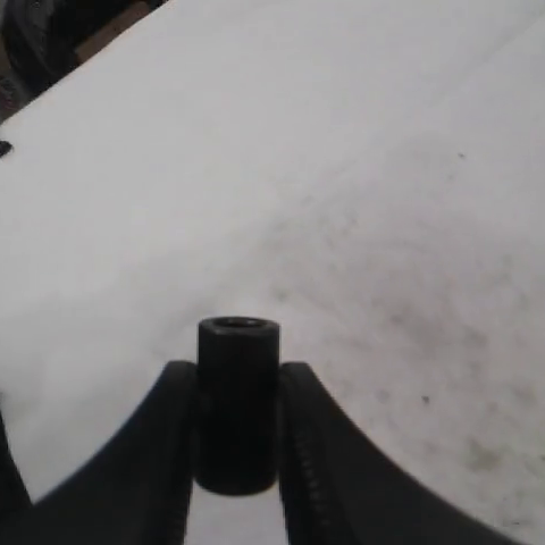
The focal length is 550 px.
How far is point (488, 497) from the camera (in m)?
0.305
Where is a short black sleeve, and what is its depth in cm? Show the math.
Position in the image: (237, 380)
Edge pixels: (238, 317), (238, 495)
Apparent span = 495 − 317 = 178 px
Real span ≈ 3.4 cm
Distance = focal length × real span / apparent span = 550 × 3.4 / 178 = 10.5 cm
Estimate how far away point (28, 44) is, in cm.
184.3
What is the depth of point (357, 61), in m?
0.539
